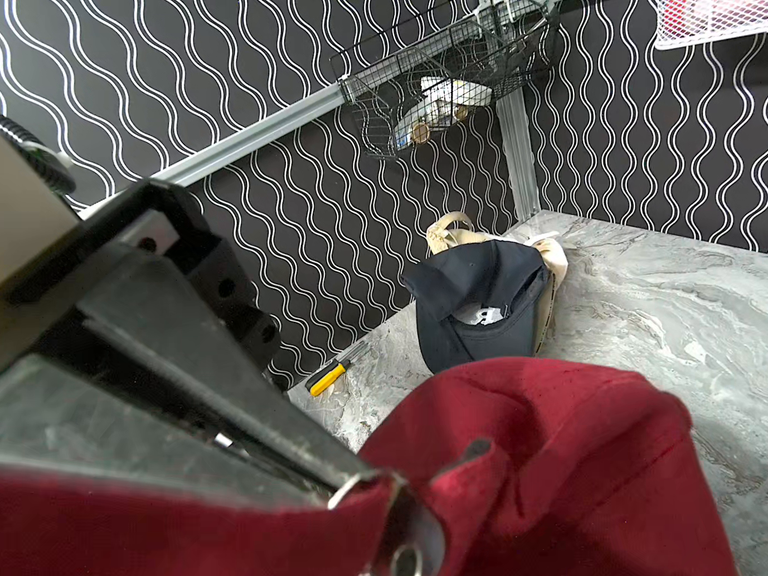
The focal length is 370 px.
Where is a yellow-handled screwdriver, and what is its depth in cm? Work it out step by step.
Pixel: (326, 376)
Edge pixels: (309, 391), (364, 342)
Size in pixels = sqrt((364 - 309)^2 + (391 - 342)^2) = 74 px
Real size: about 13.8 cm
Distance = focal length * real size / size in pixels = 370 * 13.8 / 74 = 69.0 cm
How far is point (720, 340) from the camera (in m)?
0.483
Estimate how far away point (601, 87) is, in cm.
66.9
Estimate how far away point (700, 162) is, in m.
0.593
